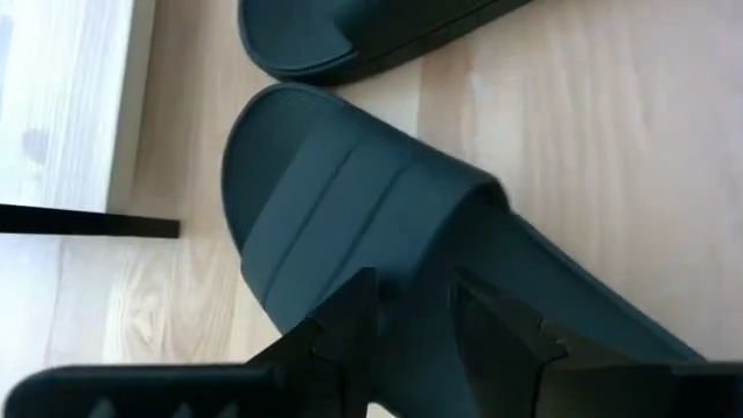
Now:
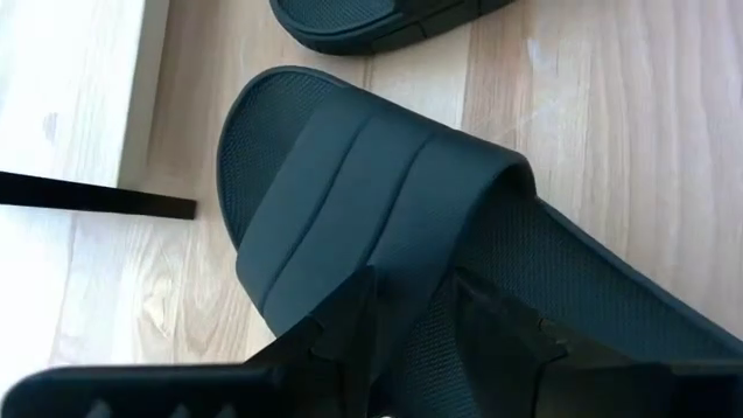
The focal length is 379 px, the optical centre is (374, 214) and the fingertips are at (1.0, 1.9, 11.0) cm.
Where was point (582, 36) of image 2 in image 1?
[514, 71]
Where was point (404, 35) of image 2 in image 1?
[361, 70]
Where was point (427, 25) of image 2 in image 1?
[382, 61]
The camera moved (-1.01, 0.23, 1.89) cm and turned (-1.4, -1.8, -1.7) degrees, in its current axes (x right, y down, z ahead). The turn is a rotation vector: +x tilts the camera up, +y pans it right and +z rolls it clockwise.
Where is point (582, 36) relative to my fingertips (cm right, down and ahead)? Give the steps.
Same point in image 1: (514, 71)
Lens distortion: small
Corrected for the turn = (514, 71) rotated by (1.4, 1.8, 1.7) degrees = (534, 63)
Shift in x = 534 − 582 = -48 px
Pixels from centre = 534 − 374 = 160 px
Depth = (focal length × move right − pixels from centre × move ahead) ÷ shift = (379 × (-1.01) − 160 × 1.89) ÷ (-48) = (-382.79 − 302.4) ÷ (-48) = -685.19 ÷ (-48) = 14.3 cm
Right of the camera ≈ 8.0 cm
Down from the camera ≈ -6.8 cm
From the fingertips = (right, down, depth) − fingertips = (8.0, -6.8, 14.3) − (1.0, 1.9, 11.0) = (7.0, -8.7, 3.3) cm
Between the fingers? no
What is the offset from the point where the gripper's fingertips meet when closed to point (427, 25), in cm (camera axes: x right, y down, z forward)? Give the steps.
Same point in image 1: (382, 61)
Lens distortion: small
Corrected for the turn = (382, 61) rotated by (1.4, 1.8, 1.7) degrees = (399, 50)
Shift in x = 399 − 427 = -28 px
Pixels from centre = 399 − 374 = 25 px
Depth = (focal length × move right − pixels from centre × move ahead) ÷ shift = (379 × (-1.01) − 25 × 1.89) ÷ (-28) = (-382.79 − 47.25) ÷ (-28) = -430.04 ÷ (-28) = 15.4 cm
Right of the camera = (x − centre x) × depth ÷ focal length = (427 − 374) × 15.4 ÷ 379 = 2.2 cm
Down from the camera = (y − centre y) × depth ÷ focal length = (25 − 214) × 15.4 ÷ 379 = -7.7 cm
From the fingertips = (right, down, depth) − fingertips = (2.2, -7.7, 15.4) − (1.0, 1.9, 11.0) = (1.2, -9.6, 4.4) cm
Between the fingers? no
